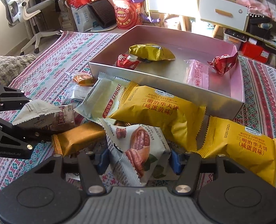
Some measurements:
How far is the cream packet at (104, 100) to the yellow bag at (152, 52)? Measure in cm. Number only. 13.5
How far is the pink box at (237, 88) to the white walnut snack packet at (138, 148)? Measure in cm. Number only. 19.0
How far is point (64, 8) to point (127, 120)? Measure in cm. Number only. 173.7
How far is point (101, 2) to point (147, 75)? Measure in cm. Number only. 145.9
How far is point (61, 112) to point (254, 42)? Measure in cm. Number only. 126.8
